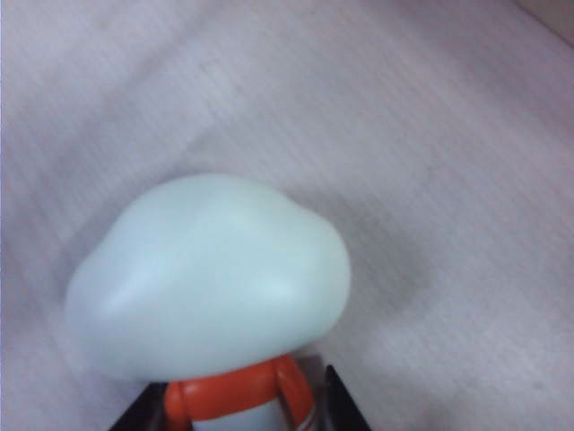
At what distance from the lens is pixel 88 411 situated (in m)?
0.107

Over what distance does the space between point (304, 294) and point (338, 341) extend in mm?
35

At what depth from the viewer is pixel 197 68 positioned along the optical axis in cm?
11.3

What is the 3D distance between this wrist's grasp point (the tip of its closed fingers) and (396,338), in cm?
3.8

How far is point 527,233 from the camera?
10.7 centimetres

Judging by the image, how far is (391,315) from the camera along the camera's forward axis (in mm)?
106

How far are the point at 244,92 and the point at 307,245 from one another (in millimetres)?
54

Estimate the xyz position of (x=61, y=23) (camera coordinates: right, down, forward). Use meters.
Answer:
(-0.066, -0.054, 0.116)

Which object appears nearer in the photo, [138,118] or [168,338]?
[168,338]

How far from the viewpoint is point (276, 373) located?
0.087 m

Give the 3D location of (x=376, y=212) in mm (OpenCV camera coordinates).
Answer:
(22, 0, 108)

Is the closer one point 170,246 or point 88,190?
point 170,246

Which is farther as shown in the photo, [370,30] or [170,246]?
[370,30]

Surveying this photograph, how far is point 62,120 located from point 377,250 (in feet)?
0.307

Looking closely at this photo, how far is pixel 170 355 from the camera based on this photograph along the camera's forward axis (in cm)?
7.5

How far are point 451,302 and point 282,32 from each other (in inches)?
3.37

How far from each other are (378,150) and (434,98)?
0.067ft

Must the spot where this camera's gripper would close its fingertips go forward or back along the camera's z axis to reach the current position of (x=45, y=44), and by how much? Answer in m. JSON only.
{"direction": "forward", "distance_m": 0.020}

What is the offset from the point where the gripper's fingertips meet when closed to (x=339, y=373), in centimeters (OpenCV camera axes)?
(2.1, 0.4, 1.0)

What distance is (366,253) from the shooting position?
108mm

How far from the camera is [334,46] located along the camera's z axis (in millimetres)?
112

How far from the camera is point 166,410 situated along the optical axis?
0.082m

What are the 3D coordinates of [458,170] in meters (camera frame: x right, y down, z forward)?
(0.044, -0.012, 0.109)

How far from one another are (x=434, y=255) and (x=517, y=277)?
2.2cm

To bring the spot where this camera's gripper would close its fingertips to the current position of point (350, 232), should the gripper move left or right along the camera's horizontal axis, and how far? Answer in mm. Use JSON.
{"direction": "right", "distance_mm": 24}
